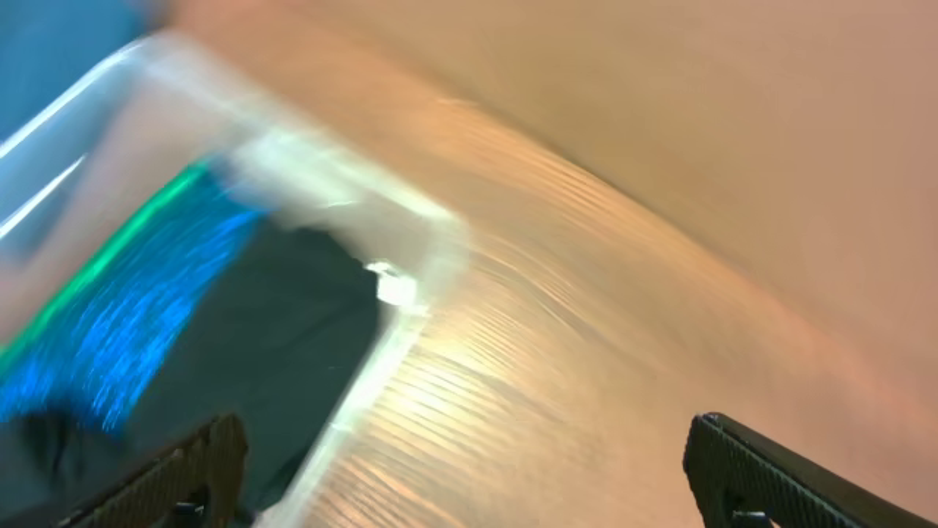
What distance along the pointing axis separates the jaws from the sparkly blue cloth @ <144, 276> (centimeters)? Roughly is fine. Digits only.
24
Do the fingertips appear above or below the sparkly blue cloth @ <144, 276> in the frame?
below
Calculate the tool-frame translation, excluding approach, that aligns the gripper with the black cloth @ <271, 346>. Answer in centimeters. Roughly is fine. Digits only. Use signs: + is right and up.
-14, -12
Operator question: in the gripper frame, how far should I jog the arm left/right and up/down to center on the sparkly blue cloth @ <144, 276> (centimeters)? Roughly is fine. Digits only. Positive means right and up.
-24, -9
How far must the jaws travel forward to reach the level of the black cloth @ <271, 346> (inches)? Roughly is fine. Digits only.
8
